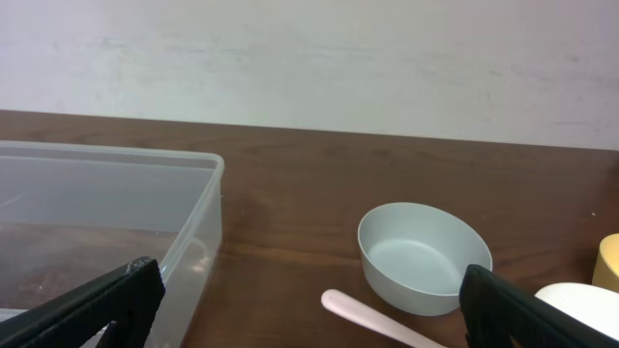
[request] Along the approach direction, how far must the gripper still advance to reach the yellow cup in cm? Format: JSON
[reply] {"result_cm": 15.4}
[request] State whether the yellow cup appears left or right of the gripper. Format: JSON
[reply] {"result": "right"}
